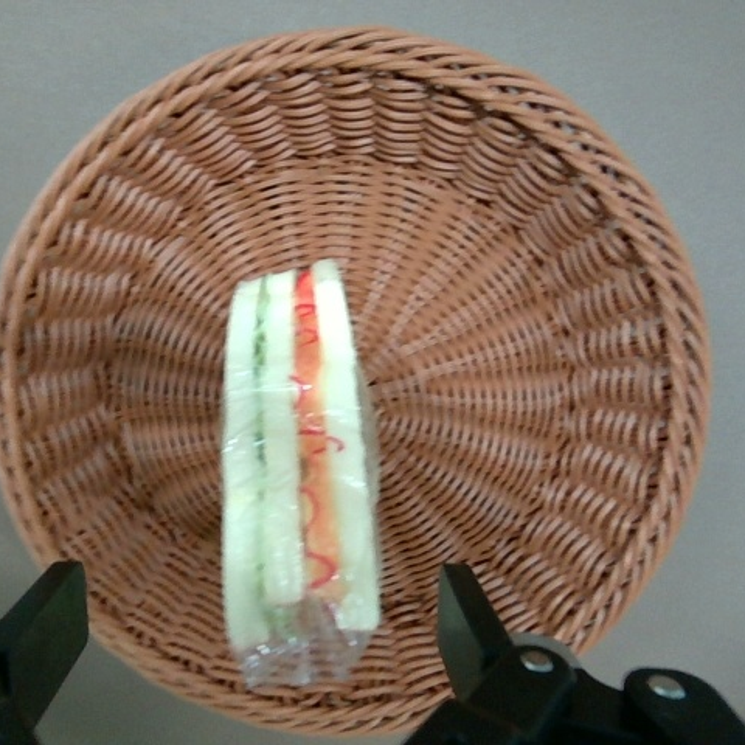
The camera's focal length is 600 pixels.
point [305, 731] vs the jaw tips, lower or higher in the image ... Lower
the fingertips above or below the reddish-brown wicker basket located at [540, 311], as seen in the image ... Below
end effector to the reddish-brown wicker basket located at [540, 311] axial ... 12.1 centimeters
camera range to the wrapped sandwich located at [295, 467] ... 20.3 centimeters
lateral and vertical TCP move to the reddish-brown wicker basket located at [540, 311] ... Right by 11.7 centimeters, up by 6.5 centimeters
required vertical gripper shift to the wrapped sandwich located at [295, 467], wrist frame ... Up by 1.6 centimeters
